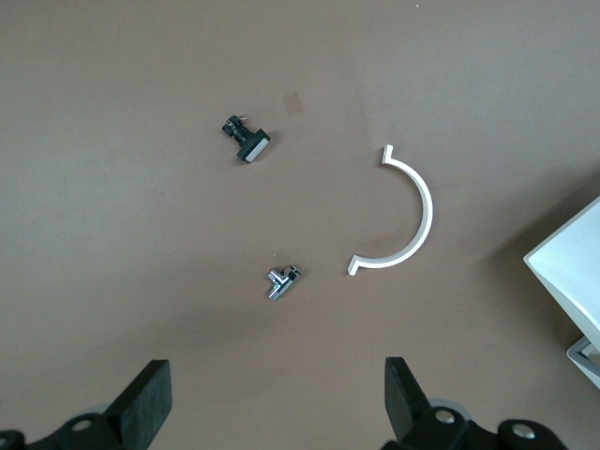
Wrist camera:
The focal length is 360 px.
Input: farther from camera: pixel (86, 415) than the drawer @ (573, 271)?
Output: No.
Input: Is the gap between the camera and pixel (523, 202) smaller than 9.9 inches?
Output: No.
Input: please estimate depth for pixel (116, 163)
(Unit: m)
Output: Looks like 0.536 meters.
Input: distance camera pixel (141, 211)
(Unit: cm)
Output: That's 54.6 centimeters.
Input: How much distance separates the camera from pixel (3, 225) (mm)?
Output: Roughly 554 millimeters.
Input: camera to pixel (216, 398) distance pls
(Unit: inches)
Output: Around 23.2 inches.
